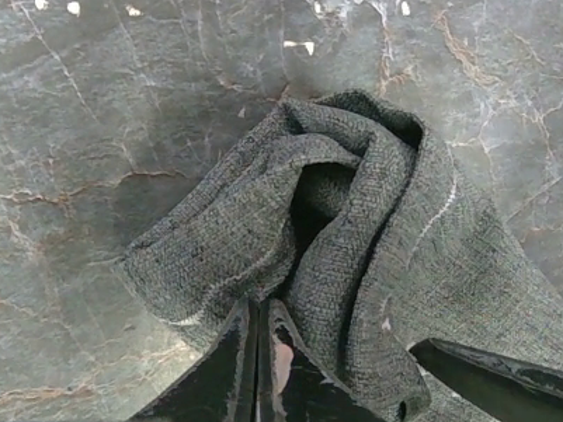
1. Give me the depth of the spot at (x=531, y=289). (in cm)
18.7 centimeters
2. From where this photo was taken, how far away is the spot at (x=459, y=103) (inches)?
7.4 inches
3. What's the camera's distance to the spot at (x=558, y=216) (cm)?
21.6 centimeters
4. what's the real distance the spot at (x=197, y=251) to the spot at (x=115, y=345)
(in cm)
4.3 centimeters
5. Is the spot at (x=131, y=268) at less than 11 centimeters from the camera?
no
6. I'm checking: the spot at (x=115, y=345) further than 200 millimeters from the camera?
no
